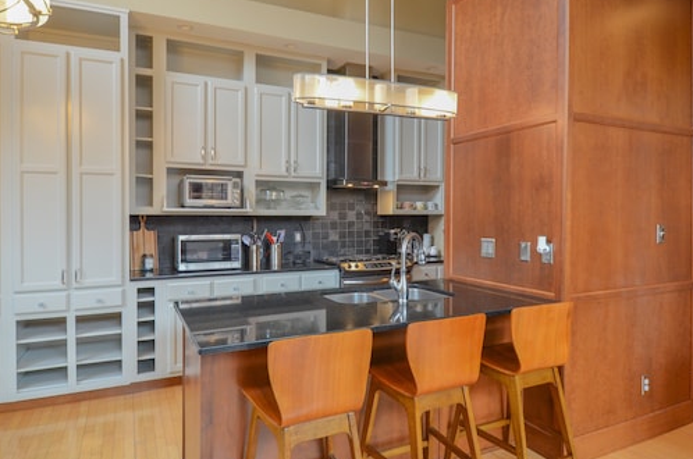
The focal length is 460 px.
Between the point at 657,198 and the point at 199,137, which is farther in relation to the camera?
the point at 199,137

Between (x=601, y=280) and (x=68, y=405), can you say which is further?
(x=68, y=405)

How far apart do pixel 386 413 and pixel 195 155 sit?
2.73m

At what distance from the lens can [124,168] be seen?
3448mm

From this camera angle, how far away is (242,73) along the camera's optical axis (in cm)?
431

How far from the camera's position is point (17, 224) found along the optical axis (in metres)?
3.12

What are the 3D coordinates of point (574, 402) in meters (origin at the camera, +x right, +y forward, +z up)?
(1.24, 2.51, -0.94)

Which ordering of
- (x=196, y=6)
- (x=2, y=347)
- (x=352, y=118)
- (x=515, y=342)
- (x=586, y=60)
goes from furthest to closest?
(x=352, y=118), (x=196, y=6), (x=2, y=347), (x=586, y=60), (x=515, y=342)

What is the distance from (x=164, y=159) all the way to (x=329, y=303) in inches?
88.7

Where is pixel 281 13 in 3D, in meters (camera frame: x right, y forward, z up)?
(-0.56, 3.99, 1.87)

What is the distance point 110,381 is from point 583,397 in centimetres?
323

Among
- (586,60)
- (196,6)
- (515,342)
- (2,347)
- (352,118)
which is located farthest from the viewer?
(352,118)

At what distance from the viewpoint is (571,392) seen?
2.50 meters

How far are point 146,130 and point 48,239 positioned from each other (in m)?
1.33

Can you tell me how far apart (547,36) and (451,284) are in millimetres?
1557

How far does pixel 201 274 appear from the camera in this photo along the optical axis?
3.72 metres

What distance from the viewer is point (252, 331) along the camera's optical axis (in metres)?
1.83

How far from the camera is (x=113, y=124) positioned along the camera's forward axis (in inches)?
134

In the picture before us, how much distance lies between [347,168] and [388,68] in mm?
1179

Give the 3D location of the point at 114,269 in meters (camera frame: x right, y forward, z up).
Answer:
(-1.75, 3.40, -0.30)

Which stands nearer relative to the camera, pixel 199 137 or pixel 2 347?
pixel 2 347

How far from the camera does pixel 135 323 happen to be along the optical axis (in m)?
3.49

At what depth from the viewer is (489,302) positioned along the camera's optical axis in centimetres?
247
